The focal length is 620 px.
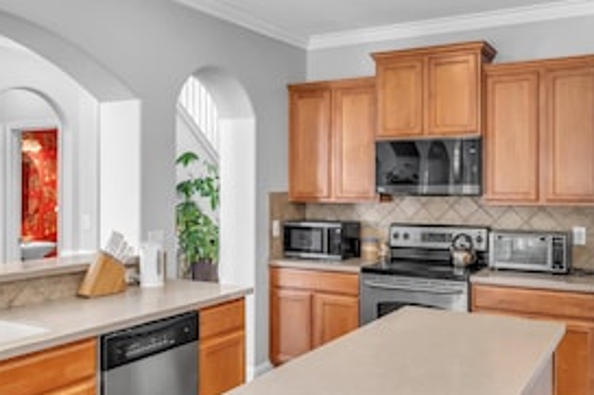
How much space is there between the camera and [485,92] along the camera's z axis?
4.28 meters

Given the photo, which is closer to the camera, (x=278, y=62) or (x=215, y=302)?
(x=215, y=302)

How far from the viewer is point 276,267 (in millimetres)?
4819

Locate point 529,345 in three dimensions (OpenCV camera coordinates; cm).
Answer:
(78, 50, 213)

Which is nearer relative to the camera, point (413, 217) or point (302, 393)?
point (302, 393)

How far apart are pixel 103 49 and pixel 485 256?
2897mm

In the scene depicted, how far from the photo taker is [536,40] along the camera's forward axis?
14.4 ft

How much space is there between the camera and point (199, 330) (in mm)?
3087

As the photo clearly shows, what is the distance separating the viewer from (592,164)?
3.94 m

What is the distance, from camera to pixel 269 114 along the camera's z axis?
15.9 feet

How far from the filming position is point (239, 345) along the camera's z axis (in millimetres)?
3377

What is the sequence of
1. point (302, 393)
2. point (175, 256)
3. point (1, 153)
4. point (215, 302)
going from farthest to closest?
point (1, 153), point (175, 256), point (215, 302), point (302, 393)

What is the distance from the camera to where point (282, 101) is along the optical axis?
16.4ft

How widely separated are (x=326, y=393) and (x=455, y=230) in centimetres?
312

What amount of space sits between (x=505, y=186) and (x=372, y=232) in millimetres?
1192

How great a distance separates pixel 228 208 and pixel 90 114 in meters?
1.97

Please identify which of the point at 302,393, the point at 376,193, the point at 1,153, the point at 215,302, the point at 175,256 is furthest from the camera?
the point at 1,153

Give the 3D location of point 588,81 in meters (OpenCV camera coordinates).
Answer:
(1.83, -0.73, 3.94)

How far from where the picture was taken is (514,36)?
175 inches

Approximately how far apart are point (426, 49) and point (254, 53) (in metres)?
1.25

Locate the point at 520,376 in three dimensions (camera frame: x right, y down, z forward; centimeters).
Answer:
(63, 51, 179)

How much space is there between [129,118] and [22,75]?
2403 millimetres

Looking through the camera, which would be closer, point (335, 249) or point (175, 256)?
point (175, 256)
